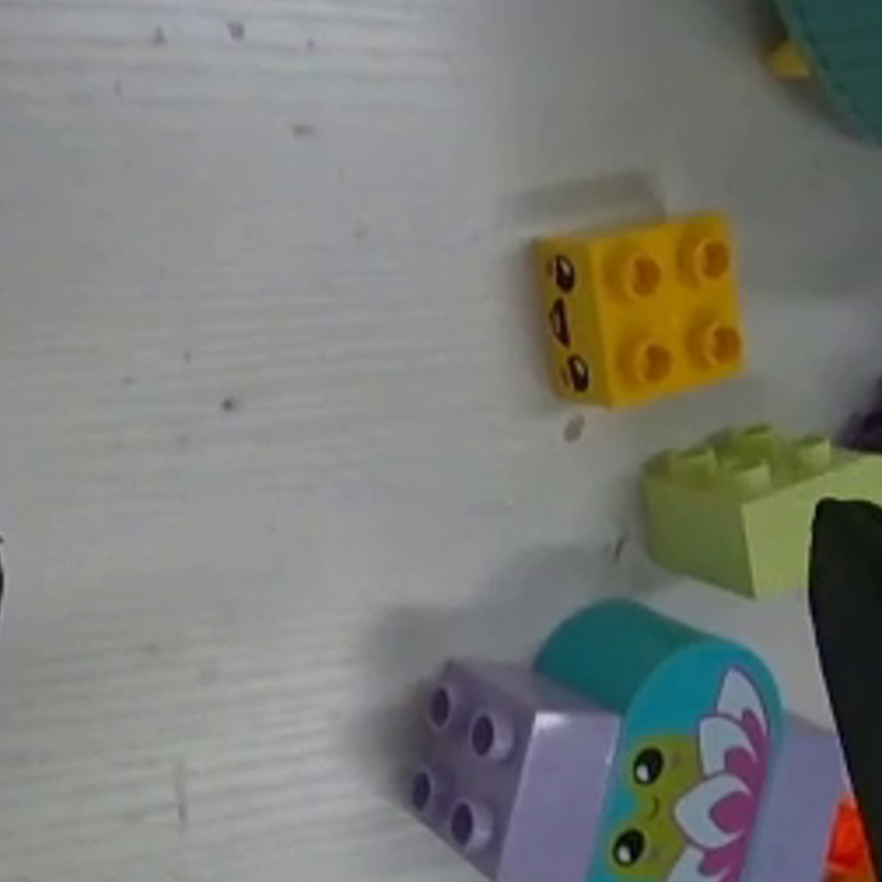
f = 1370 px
The yellow square brick @ (x=635, y=302) doesn't move. Which direction in the frame, up or down, does the purple brick @ (x=512, y=775) have to travel to reach it?

up

Please say whether the yellow square brick @ (x=635, y=302) is narrow enough for gripper fingers that open to 7 centimeters. Yes or no?

yes

Identify the direction, left or right, in which the yellow square brick @ (x=635, y=302) must move to be horizontally centred in the picture.

left

